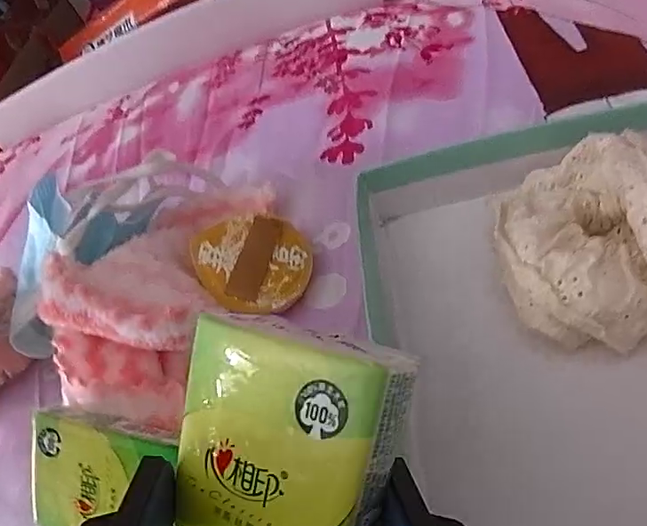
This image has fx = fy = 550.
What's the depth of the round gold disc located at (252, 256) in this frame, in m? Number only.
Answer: 0.233
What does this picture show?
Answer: A gripper is at a green tissue pack on a pink and purple floral cloth, with a second pack, a fuzzy pink cloth item, a round gold object and a green-rimmed box holding a cream scrunchie-like fabric item nearby.
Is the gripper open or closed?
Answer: The gripper is open, with its jaws apart on either side of a tissue pack.
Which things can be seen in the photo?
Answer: Two green tissue packs, a round gold object, a fuzzy pink and white cloth item, a light blue item that looks like a face mask, a green-rimmed box, a cream ruffled fabric ring, a floral cloth and black gripper jaws are in view.
